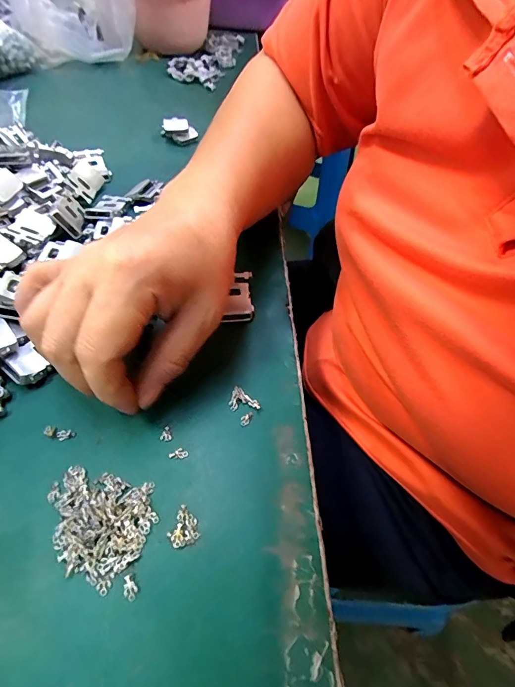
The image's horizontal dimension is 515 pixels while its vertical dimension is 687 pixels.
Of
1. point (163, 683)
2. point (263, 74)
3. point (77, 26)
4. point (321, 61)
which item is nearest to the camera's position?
point (163, 683)

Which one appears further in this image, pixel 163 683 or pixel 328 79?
pixel 328 79

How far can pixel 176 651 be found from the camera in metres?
0.15

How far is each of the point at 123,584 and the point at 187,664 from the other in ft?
0.13

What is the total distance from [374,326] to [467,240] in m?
0.07

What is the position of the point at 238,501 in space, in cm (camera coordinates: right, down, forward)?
(-0.9, 7.7, 18.1)

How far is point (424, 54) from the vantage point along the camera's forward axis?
171 millimetres

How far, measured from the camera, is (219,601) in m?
0.16

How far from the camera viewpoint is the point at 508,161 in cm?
15.5

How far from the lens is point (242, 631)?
0.493 feet

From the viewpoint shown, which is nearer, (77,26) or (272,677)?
(272,677)

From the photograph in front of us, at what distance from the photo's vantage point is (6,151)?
0.30 meters

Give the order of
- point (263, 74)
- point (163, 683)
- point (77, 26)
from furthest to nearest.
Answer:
point (77, 26) > point (263, 74) > point (163, 683)

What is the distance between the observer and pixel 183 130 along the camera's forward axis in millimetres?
385

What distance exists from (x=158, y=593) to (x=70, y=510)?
5.4 centimetres

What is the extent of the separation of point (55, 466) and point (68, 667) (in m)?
0.08

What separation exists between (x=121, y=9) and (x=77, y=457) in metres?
0.55

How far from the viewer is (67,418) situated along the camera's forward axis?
202mm

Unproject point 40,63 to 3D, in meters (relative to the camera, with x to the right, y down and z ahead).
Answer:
(-0.274, -0.353, 0.469)

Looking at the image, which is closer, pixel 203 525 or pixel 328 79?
pixel 203 525

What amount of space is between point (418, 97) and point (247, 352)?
15.9 cm

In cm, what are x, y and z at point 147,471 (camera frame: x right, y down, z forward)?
(-5.5, 6.4, 18.5)

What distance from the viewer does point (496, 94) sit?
0.424 ft
